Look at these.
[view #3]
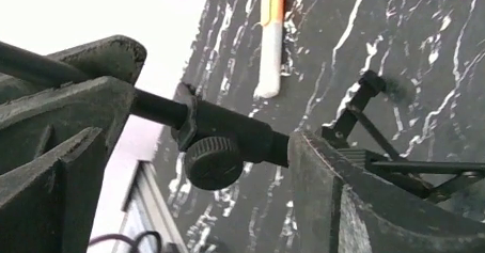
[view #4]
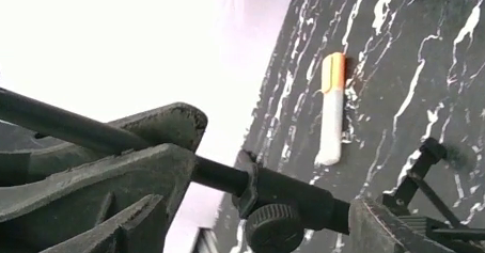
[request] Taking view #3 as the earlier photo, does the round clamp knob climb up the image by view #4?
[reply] no
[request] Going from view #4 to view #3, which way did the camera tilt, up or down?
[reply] down
